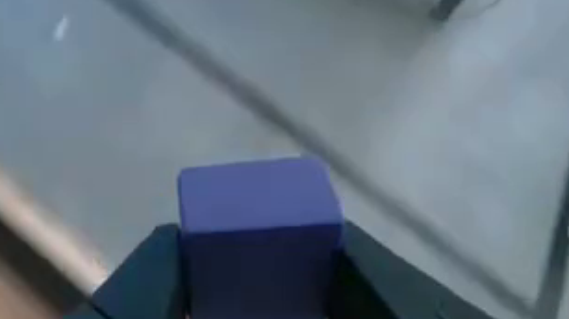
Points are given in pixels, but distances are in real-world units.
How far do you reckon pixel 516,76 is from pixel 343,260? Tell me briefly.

roughly 303 cm

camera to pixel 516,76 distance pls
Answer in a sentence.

I'd estimate 291 cm.

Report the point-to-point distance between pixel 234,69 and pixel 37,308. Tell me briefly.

About 177 cm.

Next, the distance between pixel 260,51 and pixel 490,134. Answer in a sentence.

They're about 98 cm apart.

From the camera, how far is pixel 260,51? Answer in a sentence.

I'd estimate 218 cm.

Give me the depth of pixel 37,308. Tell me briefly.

Around 33 cm.

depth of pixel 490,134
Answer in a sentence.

Pixel 490,134 sits about 249 cm away.

